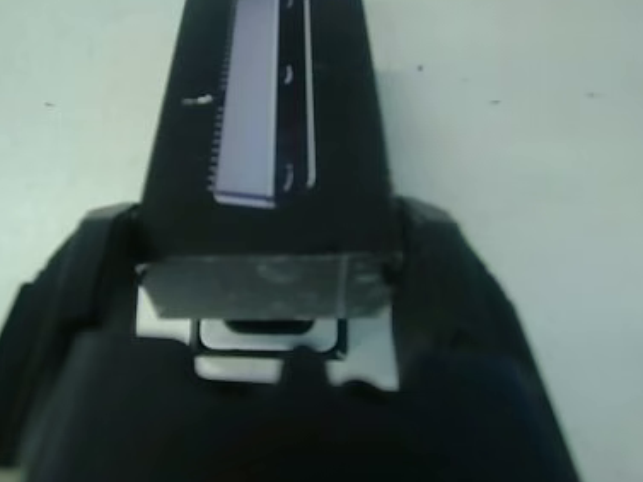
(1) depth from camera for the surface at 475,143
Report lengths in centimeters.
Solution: 20.1 cm
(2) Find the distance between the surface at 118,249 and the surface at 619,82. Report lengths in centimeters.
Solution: 20.7 cm
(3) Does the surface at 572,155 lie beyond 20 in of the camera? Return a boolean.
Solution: false
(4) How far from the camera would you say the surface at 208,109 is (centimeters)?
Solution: 12.3 cm
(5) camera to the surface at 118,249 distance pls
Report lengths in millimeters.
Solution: 90 mm
